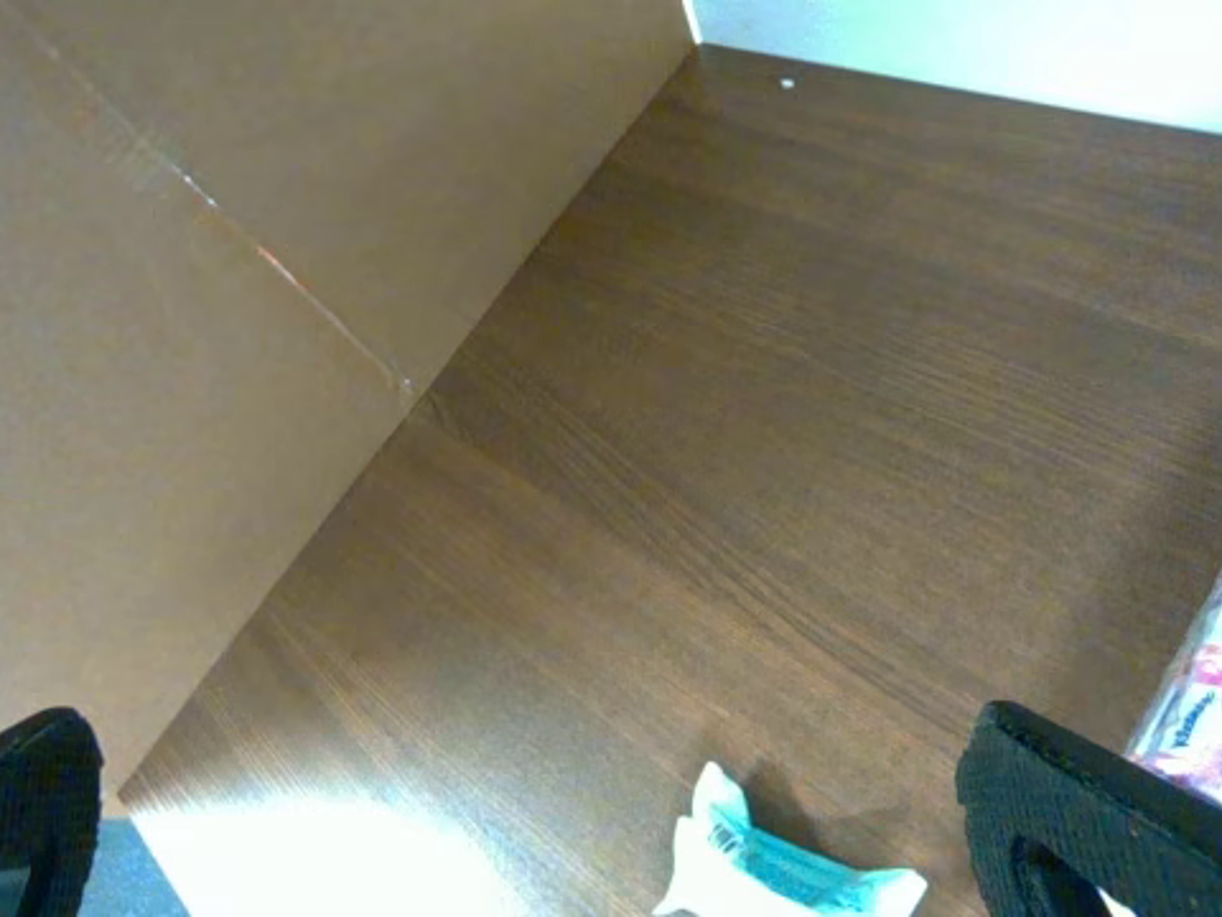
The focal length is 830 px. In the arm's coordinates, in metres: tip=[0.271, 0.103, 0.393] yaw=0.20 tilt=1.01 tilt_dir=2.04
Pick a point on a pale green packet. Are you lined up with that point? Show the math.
Pale green packet: pixel (744, 877)
Spot straight below the gripper: (852, 876)
Error right in the image ≈ -0.049 m
Error up in the image ≈ 0.000 m
Image right, in the arm's axes = (cos(yaw), sin(yaw)) = (cos(0.20), sin(0.20)) = (0.980, 0.199)
Image up, in the arm's axes = (-sin(yaw), cos(yaw)) = (-0.199, 0.980)
Move = error right × image right + error up × image up = -0.049 × (0.980, 0.199) + 0.000 × (-0.199, 0.980) = (-0.048, -0.010) m
Goal = tip + move = (0.271, 0.103) + (-0.048, -0.010) = (0.223, 0.093) m
Length of the move = √((-0.048)² + (-0.010)²) = 0.049 m
Lined up (within 0.02 m)? 0.049 ≥ 0.02, so no
